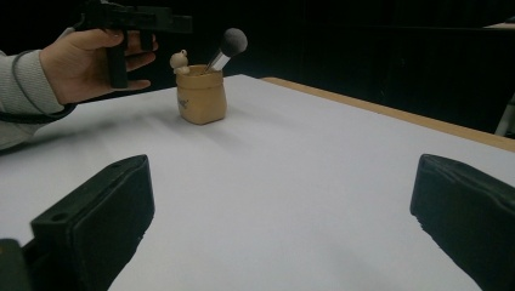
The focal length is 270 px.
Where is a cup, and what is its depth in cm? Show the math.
Pixel: (201, 91)
Endpoints: (178, 97), (224, 91)
Span in the image = √((224 - 178)² + (97 - 91)²) = 46 px
Real span ≈ 7.1 cm
Depth = focal length · real span / span in the image = 270 · 7.1 / 46 = 41.7 cm
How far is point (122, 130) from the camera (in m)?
0.399
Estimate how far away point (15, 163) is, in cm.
31.7
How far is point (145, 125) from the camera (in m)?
0.414
